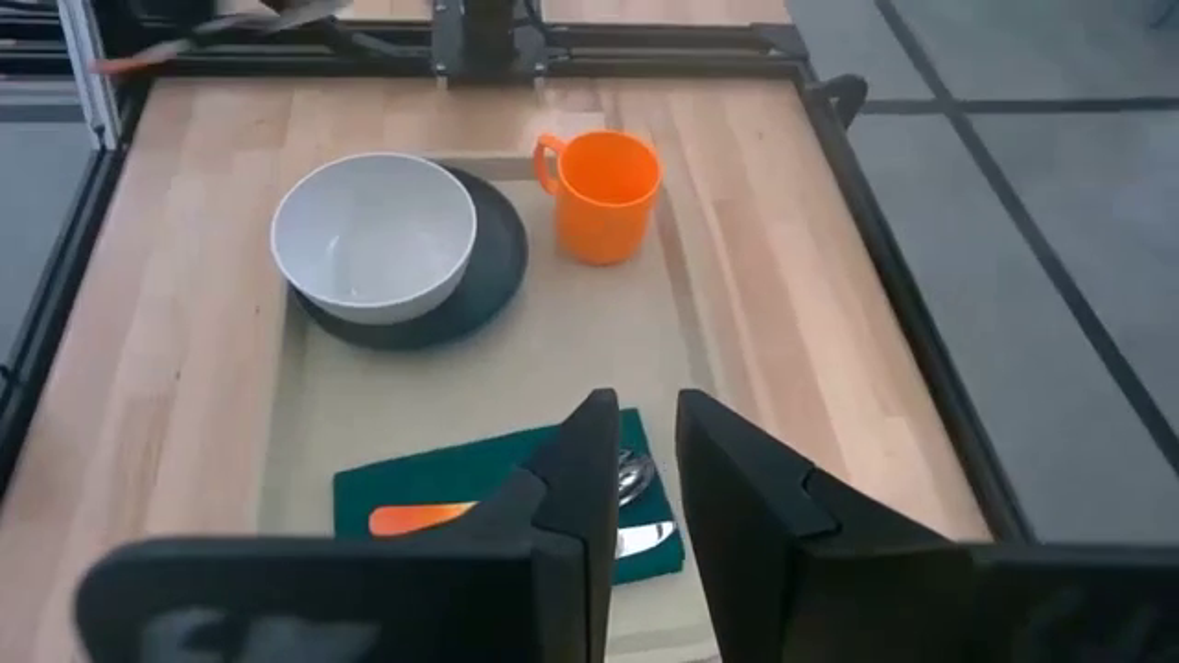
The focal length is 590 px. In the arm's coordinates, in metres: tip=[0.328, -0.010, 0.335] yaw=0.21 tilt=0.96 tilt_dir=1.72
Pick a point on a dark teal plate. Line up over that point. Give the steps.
Dark teal plate: pixel (490, 277)
Where the gripper would land: (561, 642)
Gap right in the image ≈ -0.071 m
Gap up in the image ≈ 0.273 m
Image right, in the arm's axes = (cos(yaw), sin(yaw)) = (cos(0.21), sin(0.21)) = (0.978, 0.208)
Image up, in the arm's axes = (-sin(yaw), cos(yaw)) = (-0.208, 0.978)
Move = gap right * image right + gap up * image up = -0.071 * (0.978, 0.208) + 0.273 * (-0.208, 0.978) = (-0.126, 0.252) m
Goal = tip + move = (0.328, -0.010) + (-0.126, 0.252) = (0.202, 0.242) m
Length of the move = sqrt((-0.126)^2 + 0.252^2) = 0.282 m
Already lined up (within 0.02 m)? 0.282 >= 0.02, so no
